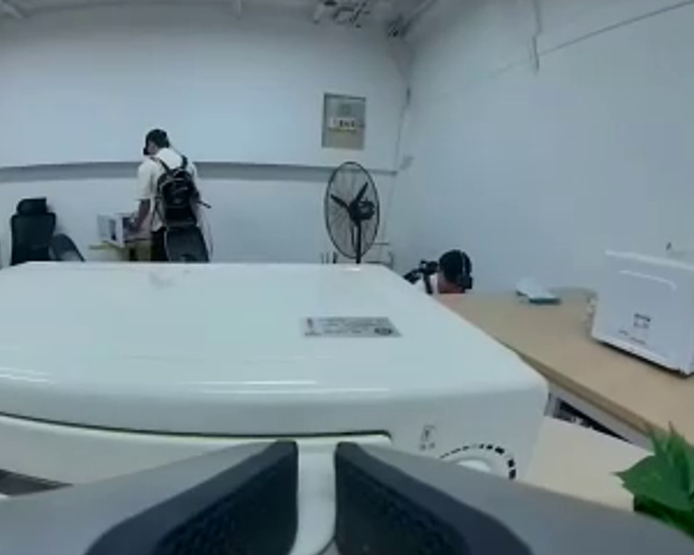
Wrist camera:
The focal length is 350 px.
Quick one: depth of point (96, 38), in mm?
2515
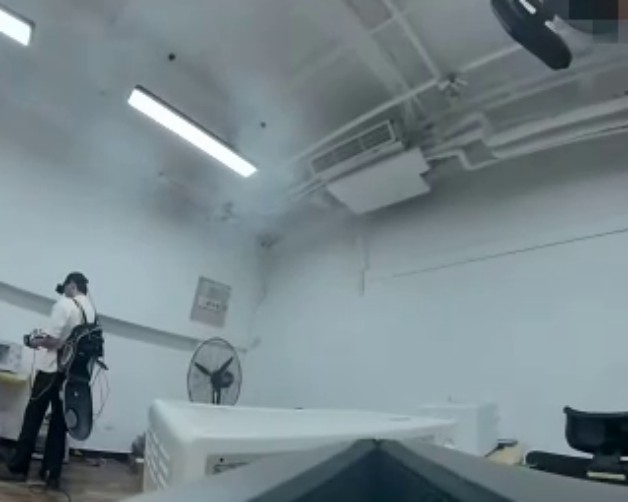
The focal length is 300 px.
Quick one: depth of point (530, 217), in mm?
2063
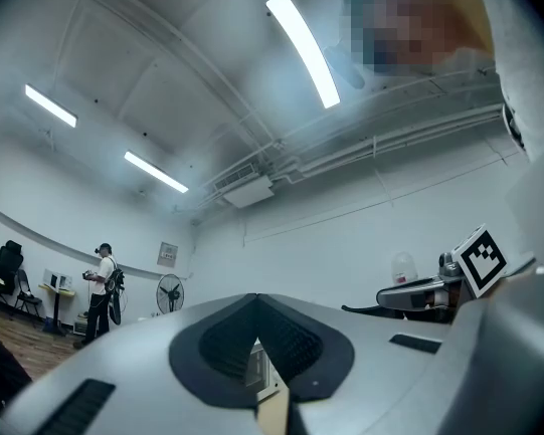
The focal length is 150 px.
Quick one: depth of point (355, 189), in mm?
2379
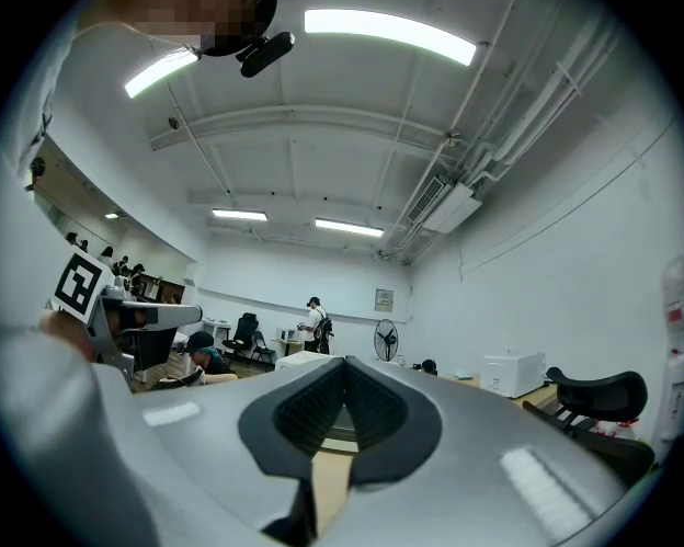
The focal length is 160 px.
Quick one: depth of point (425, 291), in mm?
3531
